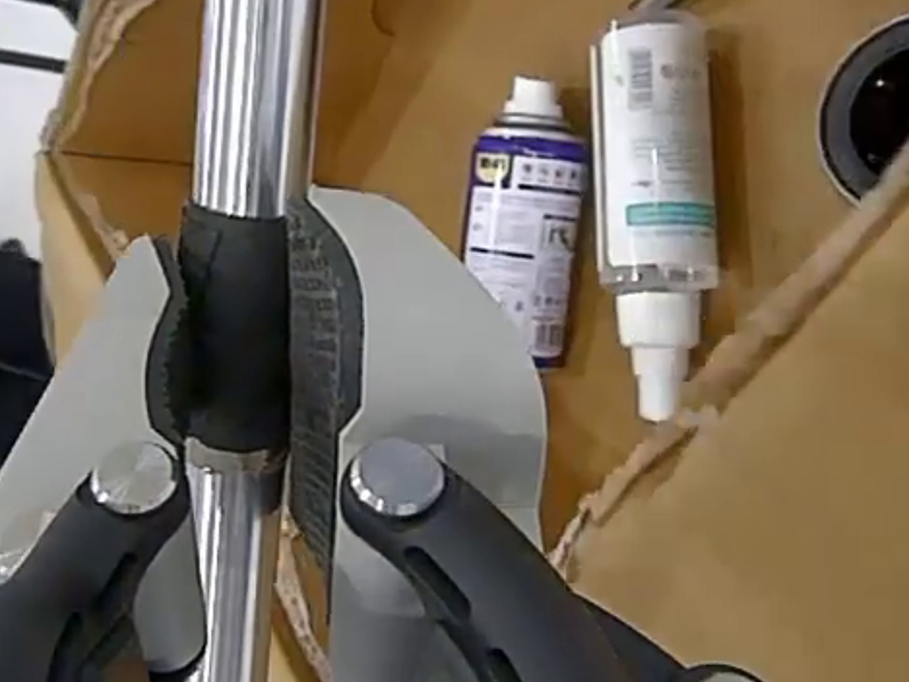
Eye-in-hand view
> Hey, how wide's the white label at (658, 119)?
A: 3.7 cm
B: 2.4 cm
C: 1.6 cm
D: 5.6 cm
A
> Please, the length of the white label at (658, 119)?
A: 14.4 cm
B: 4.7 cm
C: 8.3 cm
C
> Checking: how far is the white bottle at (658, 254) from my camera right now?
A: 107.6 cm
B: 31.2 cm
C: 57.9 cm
B
